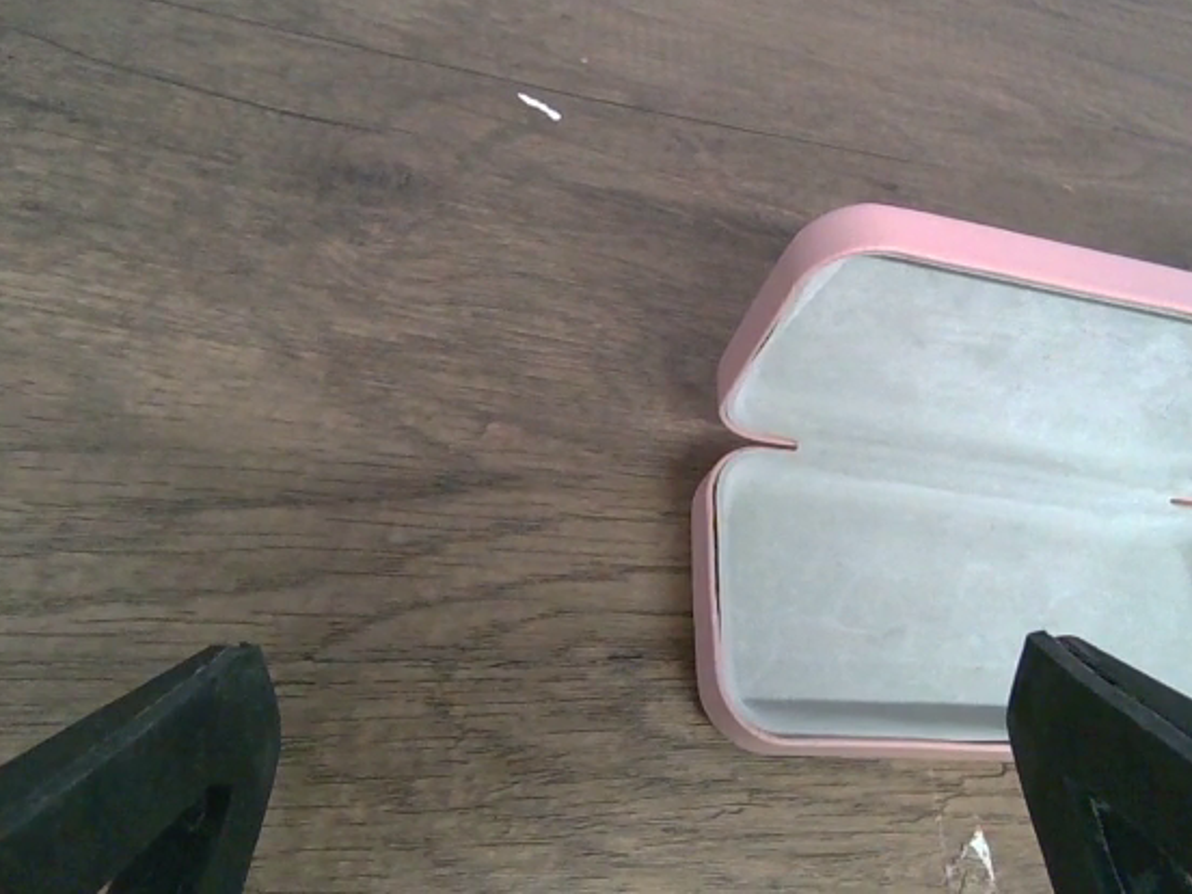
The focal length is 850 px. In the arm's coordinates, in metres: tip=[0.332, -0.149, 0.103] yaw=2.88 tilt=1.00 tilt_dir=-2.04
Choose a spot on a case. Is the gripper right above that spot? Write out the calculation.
Case: pixel (1003, 424)
Going straight down, the gripper lands at: (506, 776)
Offset right in the picture ≈ 0.120 m
Offset up in the picture ≈ 0.084 m
Picture right, in the arm's axes = (cos(yaw), sin(yaw)) = (cos(2.88), sin(2.88)) = (-0.966, 0.259)
Picture up, in the arm's axes = (-sin(yaw), cos(yaw)) = (-0.259, -0.966)
Move = offset right × picture right + offset up × picture up = 0.120 × (-0.966, 0.259) + 0.084 × (-0.259, -0.966) = (-0.138, -0.050) m
New position = tip + move = (0.332, -0.149) + (-0.138, -0.050) = (0.194, -0.199) m
Distance to move = √((-0.138)² + (-0.050)²) = 0.147 m
Lined up (within 0.02 m)? 0.147 ≥ 0.02, so no
